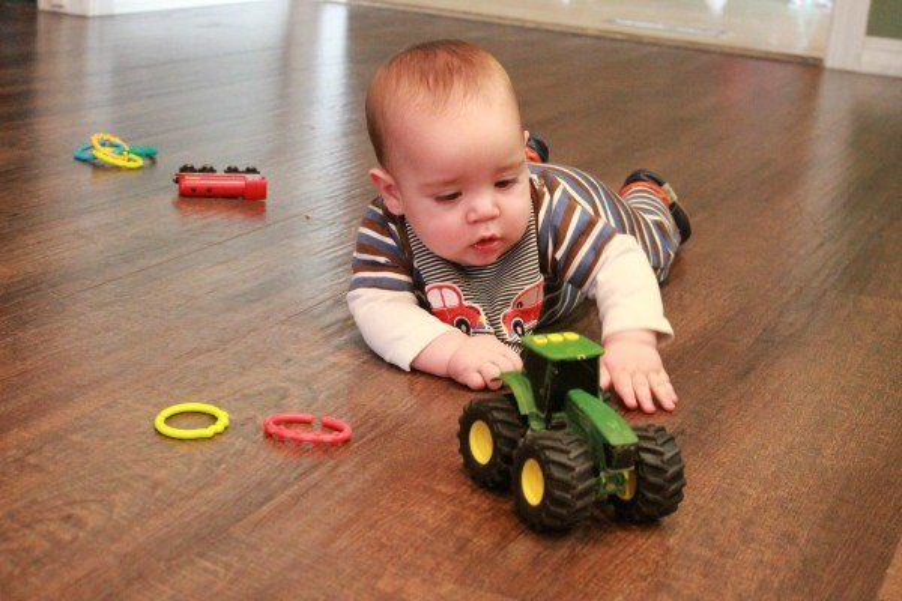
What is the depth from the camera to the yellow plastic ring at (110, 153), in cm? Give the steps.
Edge pixels: (90, 143), (145, 163)
Actual size across the view ≈ 9.3 cm
Apparent size = √((145 − 90)² + (163 − 143)²) = 59 px
Focal length ≈ 1330 px
Distance = focal length × actual size / apparent size = 1330 × 9.3 / 59 = 209.6 cm
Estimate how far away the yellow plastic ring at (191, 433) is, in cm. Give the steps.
Edge pixels: (153, 421), (230, 421)
Actual size across the view ≈ 6.8 cm
Apparent size = 230 − 153 = 77 px
Distance = focal length × actual size / apparent size = 1330 × 6.8 / 77 = 117.5 cm
